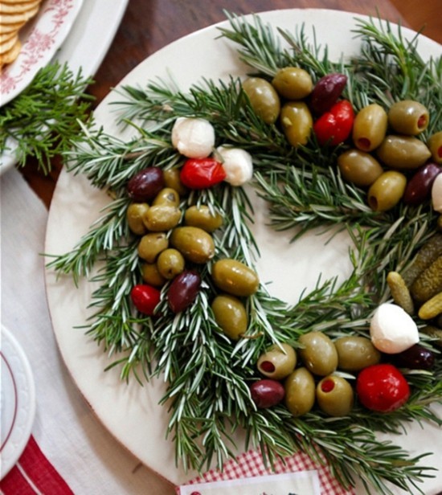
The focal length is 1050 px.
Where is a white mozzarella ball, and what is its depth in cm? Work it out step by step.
Position in the image: (392, 329)
Opposite edges: (378, 308), (406, 349)
Size in the image = sqrt((406 - 378)**2 + (349 - 308)**2) = 50 px
Actual size ~ 2.6 cm
Depth = focal length * actual size / size in the image = 1050 * 2.6 / 50 = 54.6 cm
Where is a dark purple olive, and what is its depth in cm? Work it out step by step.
Position in the image: (183, 290)
Opposite edges: (172, 310), (194, 271)
Size in the image = sqrt((194 - 172)**2 + (310 - 271)**2) = 45 px
Actual size ~ 2.4 cm
Depth = focal length * actual size / size in the image = 1050 * 2.4 / 45 = 56.0 cm
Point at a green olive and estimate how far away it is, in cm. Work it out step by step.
Position in the image: (403, 152)
Opposite edges: (376, 149), (431, 154)
Size in the image = sqrt((431 - 376)**2 + (154 - 149)**2) = 55 px
Actual size ~ 2.9 cm
Depth = focal length * actual size / size in the image = 1050 * 2.9 / 55 = 55.4 cm
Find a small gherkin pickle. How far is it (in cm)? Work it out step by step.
Position in the image: (400, 292)
Opposite edges: (390, 272), (411, 313)
Size in the image = sqrt((411 - 390)**2 + (313 - 272)**2) = 46 px
Actual size ~ 2.5 cm
Depth = focal length * actual size / size in the image = 1050 * 2.5 / 46 = 57.1 cm
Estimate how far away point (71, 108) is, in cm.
58.4
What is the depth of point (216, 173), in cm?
56.0
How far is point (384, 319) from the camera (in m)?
0.54
